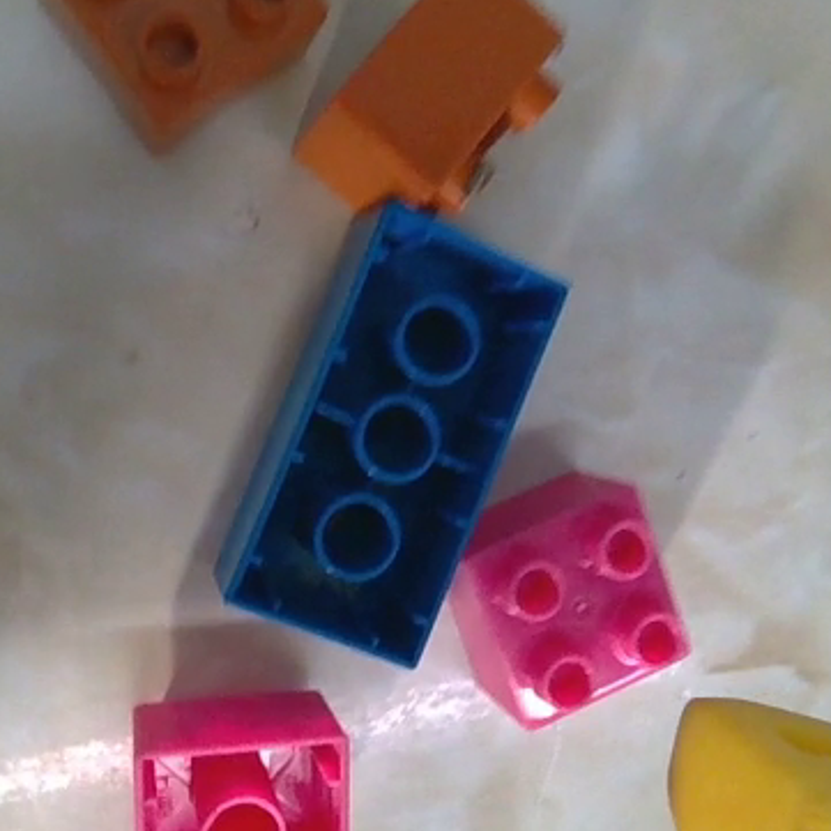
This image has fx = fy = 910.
Looking at the image, the blue brick at (394,438) is positioned relative to the pink brick at (572,599) in this vertical direction: up.
If the blue brick at (394,438) were picked up and set down at the pink brick at (572,599), it would have traveled across the image to the right.
